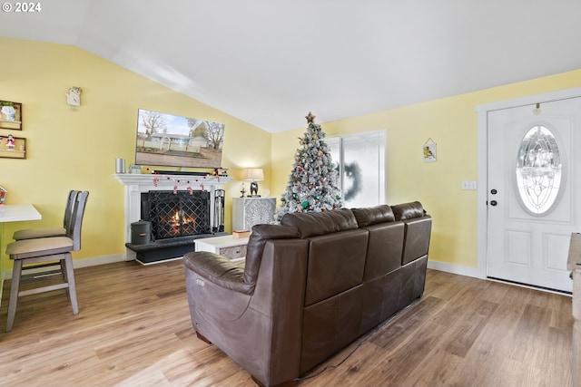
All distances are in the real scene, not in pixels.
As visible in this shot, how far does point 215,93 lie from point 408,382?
15.3 ft

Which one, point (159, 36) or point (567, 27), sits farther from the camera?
point (159, 36)

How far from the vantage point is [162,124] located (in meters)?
4.60

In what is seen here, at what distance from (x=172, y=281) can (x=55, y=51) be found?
3.40 meters

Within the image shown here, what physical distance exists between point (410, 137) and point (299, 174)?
1.72m

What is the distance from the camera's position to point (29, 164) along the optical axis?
141 inches

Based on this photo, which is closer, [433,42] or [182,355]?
[182,355]

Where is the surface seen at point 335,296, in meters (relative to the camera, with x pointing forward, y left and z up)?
(1.76, -0.28, -0.64)

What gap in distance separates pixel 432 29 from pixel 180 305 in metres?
3.56

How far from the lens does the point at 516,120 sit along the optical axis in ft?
10.9

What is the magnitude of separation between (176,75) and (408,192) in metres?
3.92

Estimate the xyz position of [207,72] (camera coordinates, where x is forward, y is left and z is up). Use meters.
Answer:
(4.20, 1.22, 1.77)

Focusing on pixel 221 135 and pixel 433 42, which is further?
pixel 221 135

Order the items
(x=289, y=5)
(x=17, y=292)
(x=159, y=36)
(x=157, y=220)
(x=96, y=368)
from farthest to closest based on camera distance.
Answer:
1. (x=157, y=220)
2. (x=159, y=36)
3. (x=289, y=5)
4. (x=17, y=292)
5. (x=96, y=368)

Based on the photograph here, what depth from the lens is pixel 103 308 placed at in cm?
265

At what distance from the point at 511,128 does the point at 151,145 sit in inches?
195

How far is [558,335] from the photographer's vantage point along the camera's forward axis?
2.20 meters

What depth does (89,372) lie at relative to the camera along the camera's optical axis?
1.75 m

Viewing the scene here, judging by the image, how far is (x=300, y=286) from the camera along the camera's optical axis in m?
1.54

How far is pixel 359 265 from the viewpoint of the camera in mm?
1920

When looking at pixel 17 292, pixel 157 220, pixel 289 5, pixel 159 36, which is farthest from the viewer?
pixel 157 220

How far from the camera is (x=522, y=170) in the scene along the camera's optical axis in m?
3.30

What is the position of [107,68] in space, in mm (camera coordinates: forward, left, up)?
(4184, 2671, 1829)
